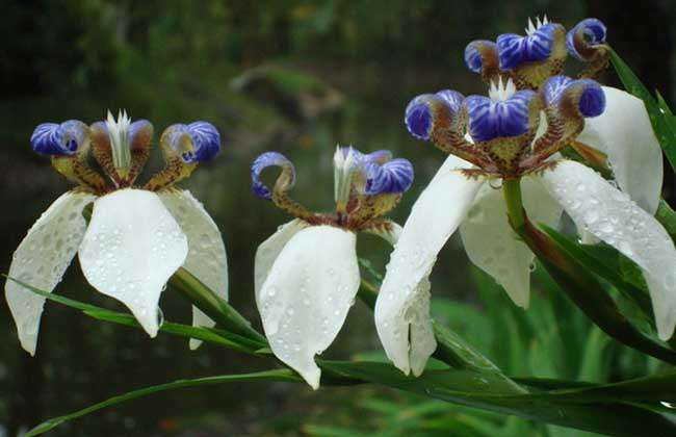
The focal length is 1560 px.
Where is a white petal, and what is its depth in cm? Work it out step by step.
Pixel: (419, 264)
Endpoints: (390, 358), (455, 158)
Size in the image = sqrt((455 - 390)^2 + (358 - 158)^2) = 210 px
True size: about 4.3 cm
Depth = focal length * true size / size in the image = 1560 * 4.3 / 210 = 31.9 cm
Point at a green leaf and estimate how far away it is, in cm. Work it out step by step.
Pixel: (164, 327)
Endpoints: (6, 277), (264, 352)
Size in the image = sqrt((264 - 6)^2 + (352 - 277)^2) = 269 px
True size: about 5.7 cm
Depth = focal length * true size / size in the image = 1560 * 5.7 / 269 = 33.1 cm
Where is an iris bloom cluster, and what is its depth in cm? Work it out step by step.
Pixel: (120, 221)
Endpoints: (20, 339), (207, 123)
Size in the image = sqrt((207 - 20)^2 + (339 - 123)^2) = 286 px
True size: about 6.4 cm
Depth = focal length * true size / size in the image = 1560 * 6.4 / 286 = 34.9 cm
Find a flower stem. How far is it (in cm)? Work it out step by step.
Pixel: (213, 305)
Endpoints: (174, 275), (266, 344)
Size in the image = sqrt((266 - 174)^2 + (344 - 275)^2) = 115 px
True size: about 2.6 cm
Depth = focal length * true size / size in the image = 1560 * 2.6 / 115 = 35.3 cm
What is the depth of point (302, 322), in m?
0.332
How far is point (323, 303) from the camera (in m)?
0.333
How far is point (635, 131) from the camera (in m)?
0.346
